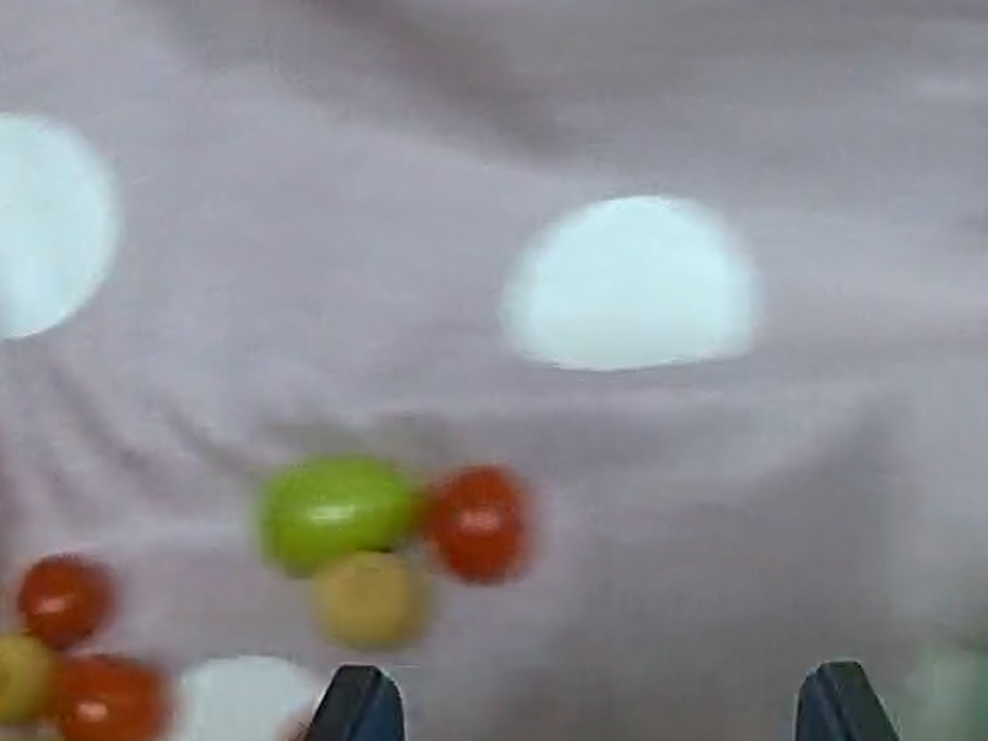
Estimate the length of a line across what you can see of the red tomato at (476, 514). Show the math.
Real size ≈ 3.0 cm
Edges: (474, 468), (481, 584)
Size in pixels = √((481 - 474)² + (584 - 468)²) = 116 px
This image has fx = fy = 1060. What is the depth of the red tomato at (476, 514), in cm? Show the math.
Depth = focal length · real size / size in pixels = 1060 · 3.0 / 116 = 27.4 cm
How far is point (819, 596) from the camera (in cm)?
21.8
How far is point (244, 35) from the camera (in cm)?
30.9
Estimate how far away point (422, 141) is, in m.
0.318
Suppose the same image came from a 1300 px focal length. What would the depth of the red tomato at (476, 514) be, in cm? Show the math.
Depth = focal length · real size / size in pixels = 1300 · 3.0 / 116 = 33.6 cm
